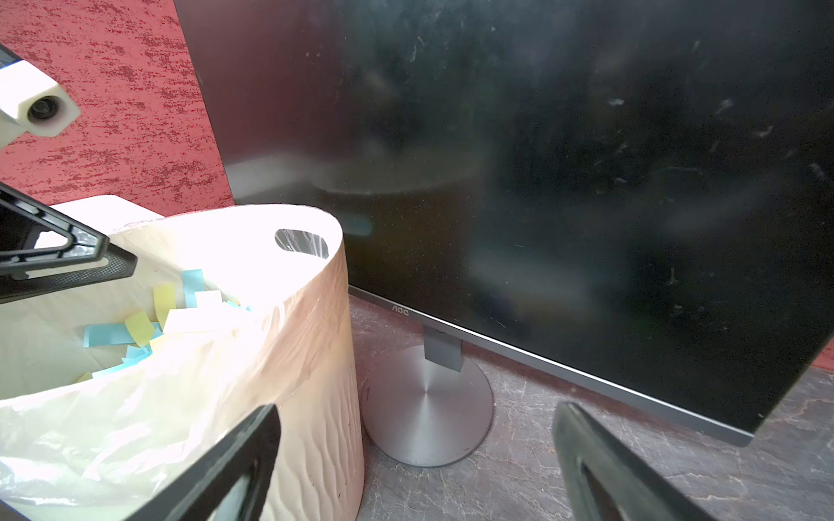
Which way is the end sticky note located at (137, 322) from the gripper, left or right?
Easy: left.
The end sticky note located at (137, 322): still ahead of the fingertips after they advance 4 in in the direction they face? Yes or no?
yes
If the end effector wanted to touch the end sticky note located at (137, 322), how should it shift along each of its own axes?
It's 11.4 in to the left, 4.2 in down and 7.0 in forward in the gripper's frame.
